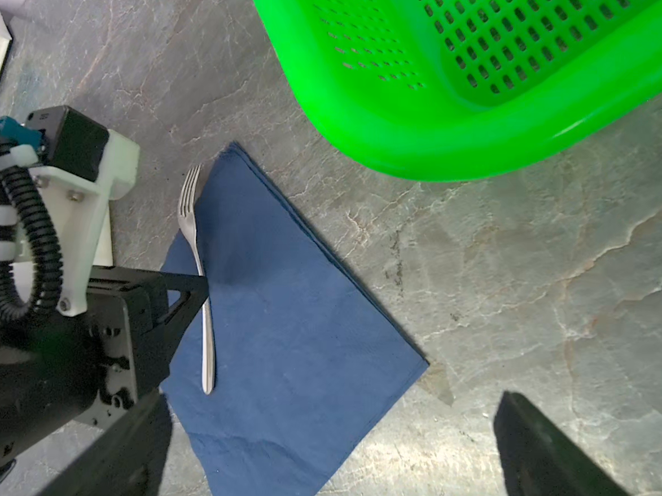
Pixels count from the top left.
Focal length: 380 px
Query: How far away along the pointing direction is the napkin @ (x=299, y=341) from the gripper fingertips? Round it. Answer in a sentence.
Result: Looking down the gripper's axis, the fingertips are behind the napkin @ (x=299, y=341) by 12 centimetres.
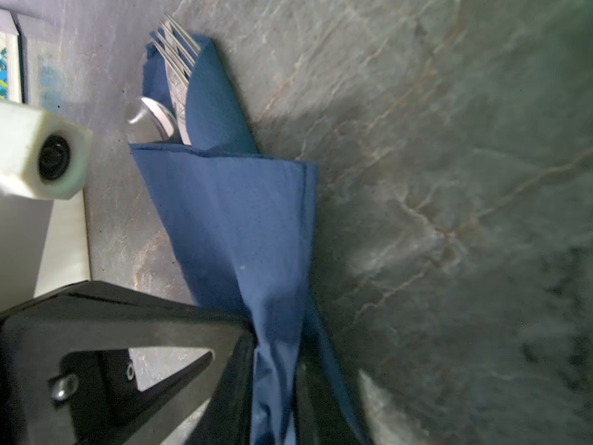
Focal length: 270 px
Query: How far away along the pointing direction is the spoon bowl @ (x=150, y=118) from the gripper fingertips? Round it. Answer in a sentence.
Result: Looking down the gripper's axis, the fingertips are behind the spoon bowl @ (x=150, y=118) by 8 centimetres.
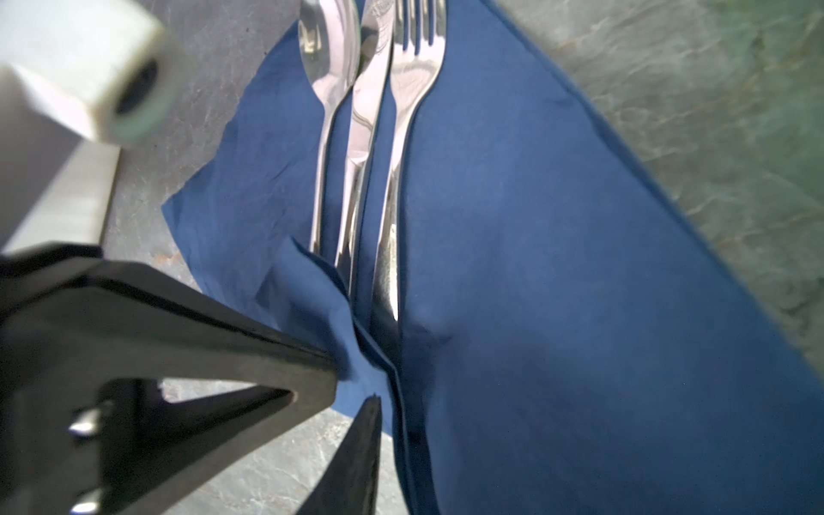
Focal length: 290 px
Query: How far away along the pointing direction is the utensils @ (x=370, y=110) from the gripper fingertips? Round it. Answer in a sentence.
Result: Looking down the gripper's axis, the fingertips are behind the utensils @ (x=370, y=110) by 7 centimetres.
